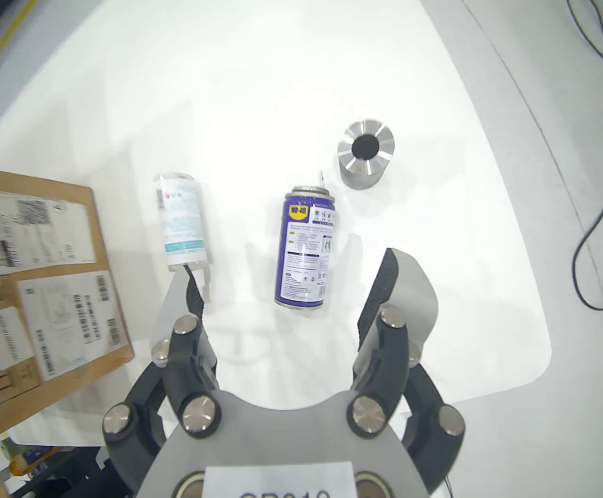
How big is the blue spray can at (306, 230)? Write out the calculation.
True span ≈ 10.3 cm
Opposite edges: (299, 308), (311, 185)
Apparent span = sqrt((311 - 299)^2 + (308 - 185)^2) = 124 px
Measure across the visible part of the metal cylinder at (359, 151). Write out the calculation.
True span ≈ 3.8 cm
Opposite edges: (339, 142), (387, 164)
Apparent span = sqrt((387 - 339)^2 + (164 - 142)^2) = 53 px
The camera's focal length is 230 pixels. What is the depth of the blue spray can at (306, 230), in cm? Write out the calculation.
Depth = focal length * true span / apparent span = 230 * 10.3 / 124 = 19.1 cm
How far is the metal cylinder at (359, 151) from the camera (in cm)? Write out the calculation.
Depth = focal length * true span / apparent span = 230 * 3.8 / 53 = 16.5 cm
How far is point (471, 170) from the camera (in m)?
0.186
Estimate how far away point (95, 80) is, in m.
0.271
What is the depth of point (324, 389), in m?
0.235
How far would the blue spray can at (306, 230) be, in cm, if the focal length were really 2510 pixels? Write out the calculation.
Depth = focal length * true span / apparent span = 2510 * 10.3 / 124 = 208.5 cm
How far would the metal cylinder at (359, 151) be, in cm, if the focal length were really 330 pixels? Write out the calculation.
Depth = focal length * true span / apparent span = 330 * 3.8 / 53 = 23.7 cm
